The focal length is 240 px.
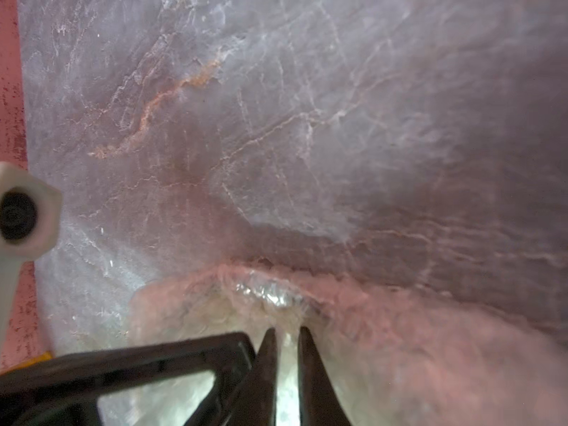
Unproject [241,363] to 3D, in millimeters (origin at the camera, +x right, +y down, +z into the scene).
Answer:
(-16, 52, 88)

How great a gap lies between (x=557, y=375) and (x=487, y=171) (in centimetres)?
5.5

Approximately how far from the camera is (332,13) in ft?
0.294

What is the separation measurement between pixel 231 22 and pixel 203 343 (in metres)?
0.134

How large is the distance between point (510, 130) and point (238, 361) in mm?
110

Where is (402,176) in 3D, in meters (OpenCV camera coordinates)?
(0.041, -0.012, 0.082)

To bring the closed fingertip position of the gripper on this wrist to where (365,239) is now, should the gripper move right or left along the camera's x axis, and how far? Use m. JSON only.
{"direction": "right", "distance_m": 0.030}

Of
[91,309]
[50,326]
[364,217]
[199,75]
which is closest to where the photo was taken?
[364,217]

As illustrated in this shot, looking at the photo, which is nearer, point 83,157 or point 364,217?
point 364,217

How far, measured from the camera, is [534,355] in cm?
6.7

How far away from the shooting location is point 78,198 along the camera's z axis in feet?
0.797

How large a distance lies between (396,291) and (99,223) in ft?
0.819

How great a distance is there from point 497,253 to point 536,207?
0.59 inches

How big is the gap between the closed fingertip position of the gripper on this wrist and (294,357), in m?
0.016

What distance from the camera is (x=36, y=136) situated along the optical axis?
30.3cm

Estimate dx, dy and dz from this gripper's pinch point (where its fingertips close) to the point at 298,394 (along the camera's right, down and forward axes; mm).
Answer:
(5, 19, 1)

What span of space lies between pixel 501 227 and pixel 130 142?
0.215m

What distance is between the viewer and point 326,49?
92mm

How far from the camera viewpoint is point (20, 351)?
39.7 centimetres

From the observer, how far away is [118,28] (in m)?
0.173

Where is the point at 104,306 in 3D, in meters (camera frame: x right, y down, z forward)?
(-0.173, 0.084, 0.231)

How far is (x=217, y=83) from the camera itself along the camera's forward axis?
0.409 feet

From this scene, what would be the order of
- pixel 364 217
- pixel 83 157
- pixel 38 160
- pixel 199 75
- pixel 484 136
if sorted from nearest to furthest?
pixel 484 136, pixel 364 217, pixel 199 75, pixel 83 157, pixel 38 160

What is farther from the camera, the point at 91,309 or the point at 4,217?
the point at 91,309

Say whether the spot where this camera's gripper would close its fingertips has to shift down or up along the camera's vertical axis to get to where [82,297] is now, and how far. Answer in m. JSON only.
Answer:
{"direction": "down", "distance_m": 0.036}

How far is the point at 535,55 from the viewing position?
0.062 metres

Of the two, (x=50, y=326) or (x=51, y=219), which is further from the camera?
(x=50, y=326)
